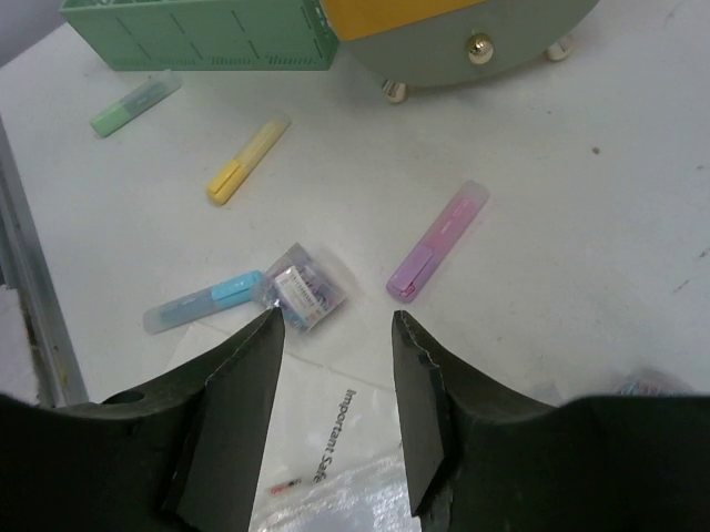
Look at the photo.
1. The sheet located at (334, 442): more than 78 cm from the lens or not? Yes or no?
no
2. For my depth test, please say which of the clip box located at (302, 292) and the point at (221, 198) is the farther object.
the point at (221, 198)
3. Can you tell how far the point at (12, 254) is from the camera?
approx. 49.7 cm
